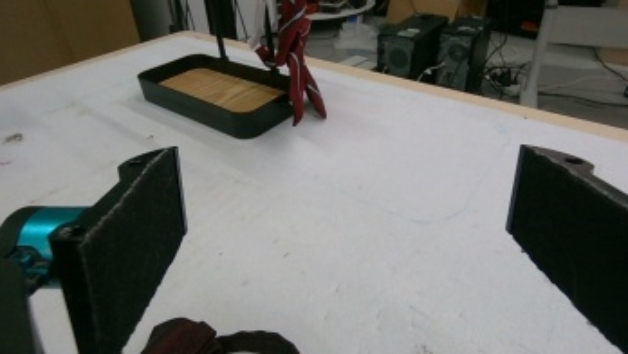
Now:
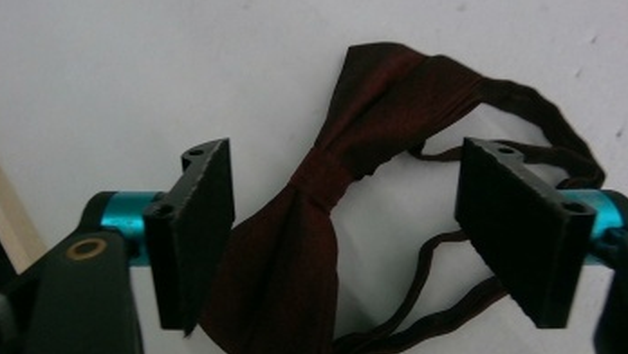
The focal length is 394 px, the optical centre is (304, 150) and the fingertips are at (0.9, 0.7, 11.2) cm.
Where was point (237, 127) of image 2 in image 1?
out of view
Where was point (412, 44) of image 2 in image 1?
[196, 316]
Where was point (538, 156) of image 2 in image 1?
out of view
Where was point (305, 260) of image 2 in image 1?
out of view
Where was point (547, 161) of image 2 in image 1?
out of view
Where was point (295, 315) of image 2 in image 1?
out of view
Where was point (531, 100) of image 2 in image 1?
[280, 343]
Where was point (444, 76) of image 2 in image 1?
[194, 336]
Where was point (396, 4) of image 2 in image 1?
[198, 288]
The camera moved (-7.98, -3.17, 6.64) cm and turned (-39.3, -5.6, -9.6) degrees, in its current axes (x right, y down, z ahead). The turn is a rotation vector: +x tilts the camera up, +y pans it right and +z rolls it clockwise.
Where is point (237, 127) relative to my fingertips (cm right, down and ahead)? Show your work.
In image 1: out of view, so can't triangulate
Estimated depth ≈ 15.8 cm
Right of the camera = (x − centre x) × depth / focal length = (237 − 304) × 15.8 / 394 = -2.7 cm
Down from the camera = (y − centre y) × depth / focal length = (127 − 150) × 15.8 / 394 = -0.9 cm
From the fingertips = (right, down, depth) − fingertips = (-2.7, -0.9, 15.8) − (0.9, 0.7, 11.2) = (-3.6, -1.6, 4.6) cm
Between the fingers? no
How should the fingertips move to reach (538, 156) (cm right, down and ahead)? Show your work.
In image 1: out of view, so can't triangulate
Estimated depth ≈ 13.6 cm
Right of the camera = (x − centre x) × depth / focal length = (538 − 304) × 13.6 / 394 = 8.1 cm
Down from the camera = (y − centre y) × depth / focal length = (156 − 150) × 13.6 / 394 = 0.2 cm
From the fingertips = (right, down, depth) − fingertips = (8.1, 0.2, 13.6) − (0.9, 0.7, 11.2) = (7.2, -0.5, 2.4) cm
Between the fingers? no
